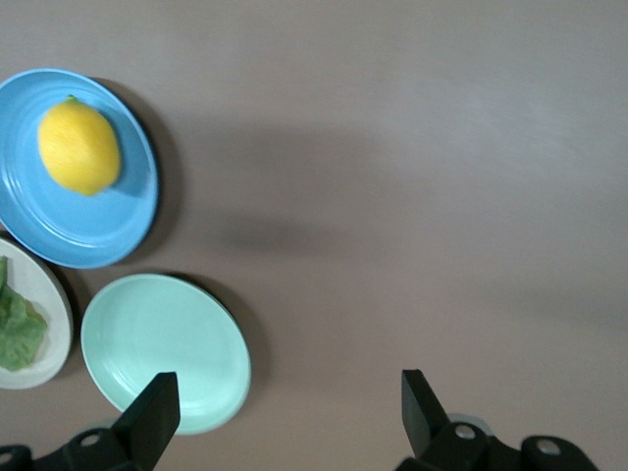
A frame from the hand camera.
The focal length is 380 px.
The blue plate at pixel <98, 231> is located 0.328 metres from the end effector's fingertips.
For the fingertips to be even with the lemon at pixel <78, 147>, the arm must advance 0.187 metres.
The axial distance from the jaws to the lettuce at pixel <15, 329> is 0.270 metres.
In the plane perpendicular to the gripper's axis, the tool must move to align with the lemon at pixel <78, 147> by 0.198 metres to the left and 0.118 metres up.
In this image, the lettuce at pixel <15, 329> sits on the gripper's left.
